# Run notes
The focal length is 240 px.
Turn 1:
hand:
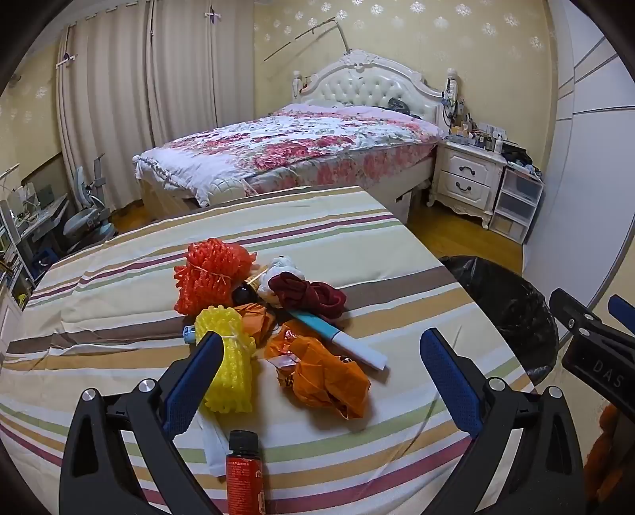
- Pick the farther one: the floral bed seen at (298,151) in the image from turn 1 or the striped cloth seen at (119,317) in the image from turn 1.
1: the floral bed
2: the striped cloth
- 1
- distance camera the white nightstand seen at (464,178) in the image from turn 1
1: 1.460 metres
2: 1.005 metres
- 1
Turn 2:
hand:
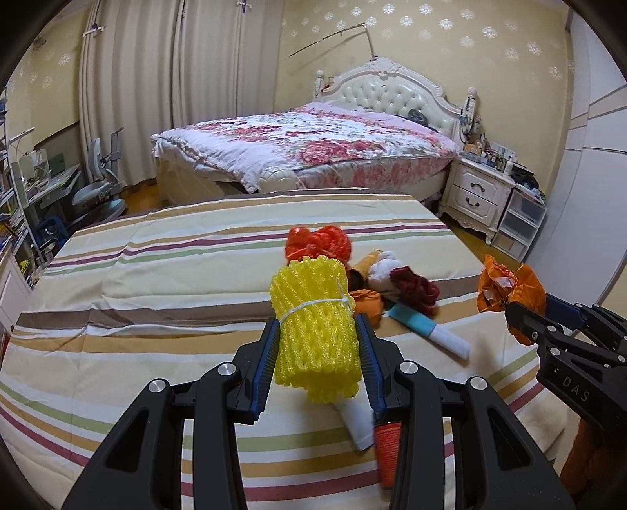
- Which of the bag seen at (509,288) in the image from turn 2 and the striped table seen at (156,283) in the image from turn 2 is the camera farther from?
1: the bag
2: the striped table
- 2
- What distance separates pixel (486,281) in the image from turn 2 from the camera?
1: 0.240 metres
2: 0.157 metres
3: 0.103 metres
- 2
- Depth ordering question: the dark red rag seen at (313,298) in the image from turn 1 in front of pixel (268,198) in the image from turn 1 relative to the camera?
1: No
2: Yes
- 2
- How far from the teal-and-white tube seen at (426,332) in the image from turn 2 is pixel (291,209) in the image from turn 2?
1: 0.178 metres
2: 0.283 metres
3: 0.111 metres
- 2
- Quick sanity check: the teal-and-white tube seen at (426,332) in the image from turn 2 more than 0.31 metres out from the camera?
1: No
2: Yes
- 1
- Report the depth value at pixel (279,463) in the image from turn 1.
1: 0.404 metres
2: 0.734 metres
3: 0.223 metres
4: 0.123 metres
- 4
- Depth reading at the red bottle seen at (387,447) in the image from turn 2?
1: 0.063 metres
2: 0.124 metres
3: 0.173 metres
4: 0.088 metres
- 2
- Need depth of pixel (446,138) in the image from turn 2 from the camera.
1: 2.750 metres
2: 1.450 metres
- 2
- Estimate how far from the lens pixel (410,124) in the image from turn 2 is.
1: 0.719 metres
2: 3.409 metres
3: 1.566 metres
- 3
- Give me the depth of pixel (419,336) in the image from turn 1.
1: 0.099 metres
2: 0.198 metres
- 2
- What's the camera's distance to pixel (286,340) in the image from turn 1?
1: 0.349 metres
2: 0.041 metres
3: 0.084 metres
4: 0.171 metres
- 4
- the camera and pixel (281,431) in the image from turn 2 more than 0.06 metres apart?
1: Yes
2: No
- 1
